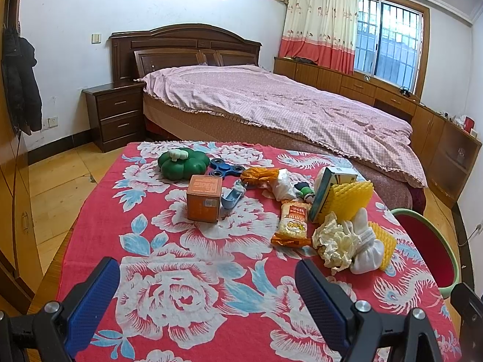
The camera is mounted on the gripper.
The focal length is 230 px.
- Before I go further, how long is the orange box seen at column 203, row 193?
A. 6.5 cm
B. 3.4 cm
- A. 6.5 cm
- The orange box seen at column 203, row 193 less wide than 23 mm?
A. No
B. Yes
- A. No
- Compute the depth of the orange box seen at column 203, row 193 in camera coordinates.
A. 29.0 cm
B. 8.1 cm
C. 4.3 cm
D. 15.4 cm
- A. 29.0 cm
